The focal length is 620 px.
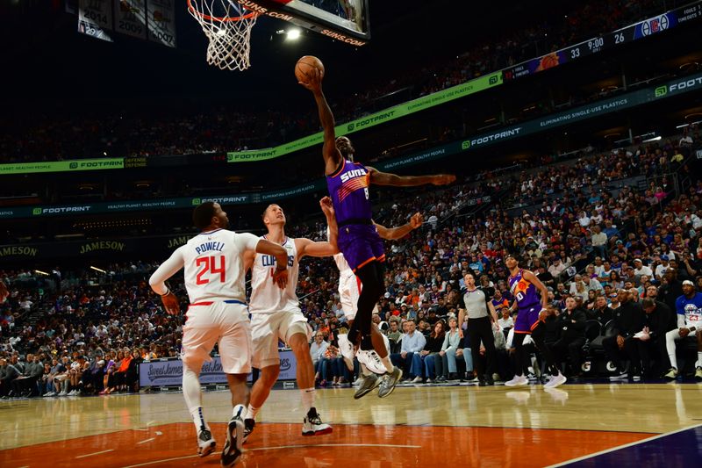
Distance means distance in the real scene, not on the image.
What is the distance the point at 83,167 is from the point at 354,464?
1391 inches

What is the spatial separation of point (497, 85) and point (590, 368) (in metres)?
19.2

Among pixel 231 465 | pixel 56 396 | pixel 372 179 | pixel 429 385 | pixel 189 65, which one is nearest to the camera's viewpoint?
pixel 231 465

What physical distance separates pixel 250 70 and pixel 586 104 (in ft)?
70.1

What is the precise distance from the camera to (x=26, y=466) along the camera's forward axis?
4.68 metres

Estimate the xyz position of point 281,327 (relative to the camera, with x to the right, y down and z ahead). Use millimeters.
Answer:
(-628, 845, 5543)

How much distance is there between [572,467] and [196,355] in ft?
8.93

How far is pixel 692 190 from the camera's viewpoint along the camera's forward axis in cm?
1639

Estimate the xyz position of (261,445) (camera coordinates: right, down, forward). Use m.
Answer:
(-0.75, 1.76, 5.13)

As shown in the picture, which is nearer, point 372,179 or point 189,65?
point 372,179

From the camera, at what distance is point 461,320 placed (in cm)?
1092

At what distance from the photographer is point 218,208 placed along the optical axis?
16.5ft

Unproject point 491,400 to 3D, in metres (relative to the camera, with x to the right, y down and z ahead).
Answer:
(1.72, 2.03, 7.51)

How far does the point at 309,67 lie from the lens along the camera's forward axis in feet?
17.6

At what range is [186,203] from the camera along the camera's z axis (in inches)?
1422

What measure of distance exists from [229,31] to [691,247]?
10.8 meters

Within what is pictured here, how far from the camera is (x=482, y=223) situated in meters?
22.2

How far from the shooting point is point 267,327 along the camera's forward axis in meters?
5.41

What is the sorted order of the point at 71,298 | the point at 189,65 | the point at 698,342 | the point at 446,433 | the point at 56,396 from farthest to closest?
the point at 189,65, the point at 71,298, the point at 56,396, the point at 698,342, the point at 446,433

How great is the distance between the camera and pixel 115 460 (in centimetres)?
479

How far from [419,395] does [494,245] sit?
1095cm

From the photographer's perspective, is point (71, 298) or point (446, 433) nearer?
point (446, 433)

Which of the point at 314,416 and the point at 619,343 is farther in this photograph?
the point at 619,343
